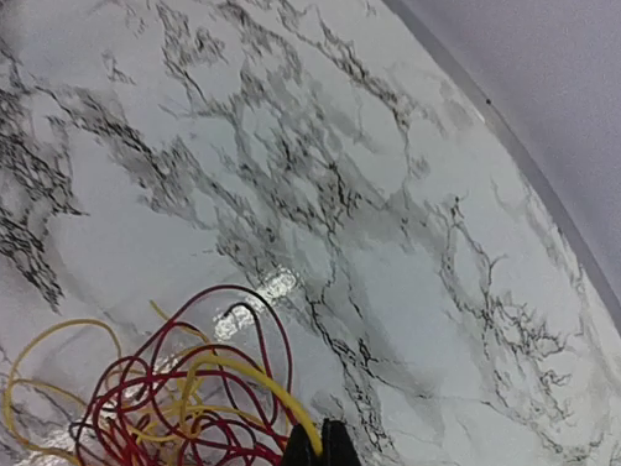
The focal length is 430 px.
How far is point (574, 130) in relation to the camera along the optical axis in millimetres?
279

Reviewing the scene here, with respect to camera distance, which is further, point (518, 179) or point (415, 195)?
point (518, 179)

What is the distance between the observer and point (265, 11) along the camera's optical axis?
285 millimetres

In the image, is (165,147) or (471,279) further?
(471,279)

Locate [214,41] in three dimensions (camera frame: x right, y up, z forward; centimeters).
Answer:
(-6.6, 13.1, 26.8)

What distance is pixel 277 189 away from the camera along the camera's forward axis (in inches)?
10.04

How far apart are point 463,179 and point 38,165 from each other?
0.930 ft

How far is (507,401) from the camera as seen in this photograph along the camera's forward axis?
0.26 m

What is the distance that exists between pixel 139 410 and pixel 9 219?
5.28 inches

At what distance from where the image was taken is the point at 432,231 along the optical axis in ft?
0.90

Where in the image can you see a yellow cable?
(244,366)

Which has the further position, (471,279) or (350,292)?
(471,279)

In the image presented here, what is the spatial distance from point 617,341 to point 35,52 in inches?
20.33

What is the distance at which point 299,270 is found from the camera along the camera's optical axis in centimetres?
24.7

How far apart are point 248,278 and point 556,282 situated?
234mm

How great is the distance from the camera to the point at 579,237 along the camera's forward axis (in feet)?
1.03

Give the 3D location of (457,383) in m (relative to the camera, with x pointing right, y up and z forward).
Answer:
(0.095, -0.098, 0.255)

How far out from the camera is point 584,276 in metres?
0.30
